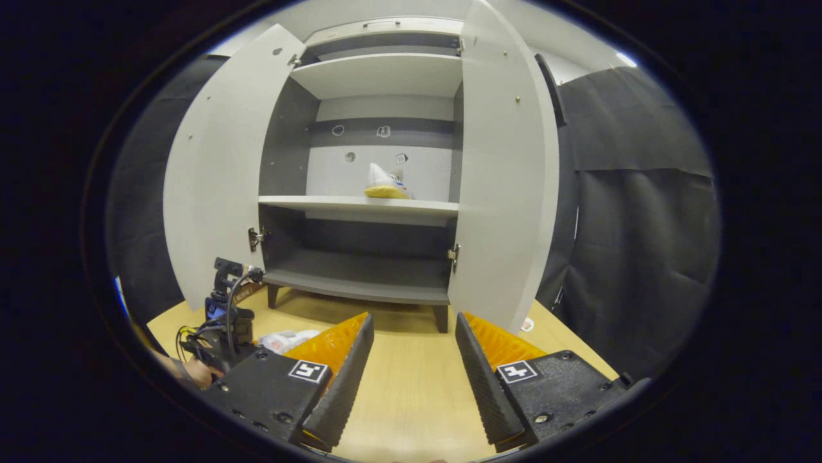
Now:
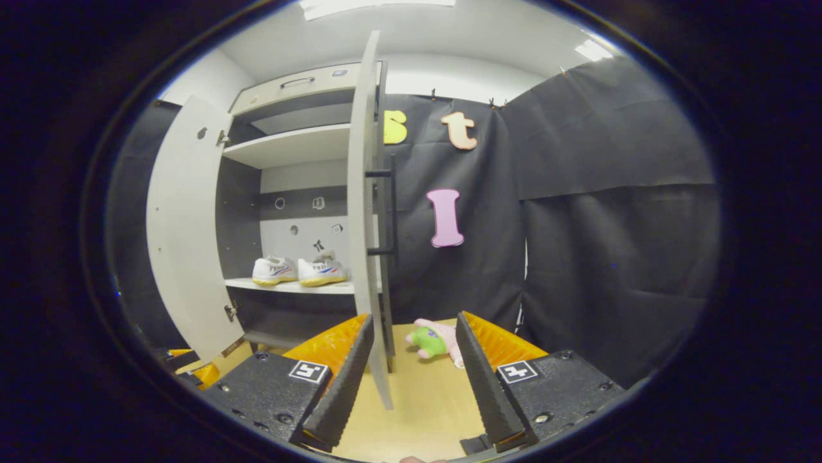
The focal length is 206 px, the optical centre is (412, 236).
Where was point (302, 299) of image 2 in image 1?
[345, 237]
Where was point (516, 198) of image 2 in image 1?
[572, 168]
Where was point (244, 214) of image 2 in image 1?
[296, 135]
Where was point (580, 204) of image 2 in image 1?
[634, 180]
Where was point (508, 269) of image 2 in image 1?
[558, 238]
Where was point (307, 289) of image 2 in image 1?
[376, 200]
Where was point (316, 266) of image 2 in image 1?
[392, 176]
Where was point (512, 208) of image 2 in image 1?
[567, 178]
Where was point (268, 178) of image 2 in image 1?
[327, 108]
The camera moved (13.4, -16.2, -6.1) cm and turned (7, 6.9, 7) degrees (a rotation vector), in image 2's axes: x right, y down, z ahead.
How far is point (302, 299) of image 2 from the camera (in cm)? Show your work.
Same point in image 1: (345, 237)
Lens distortion: too large to triangulate
Estimated depth ≈ 68.5 cm
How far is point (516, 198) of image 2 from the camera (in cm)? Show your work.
Same point in image 1: (572, 168)
Lens distortion: too large to triangulate
Estimated depth ≈ 98.6 cm
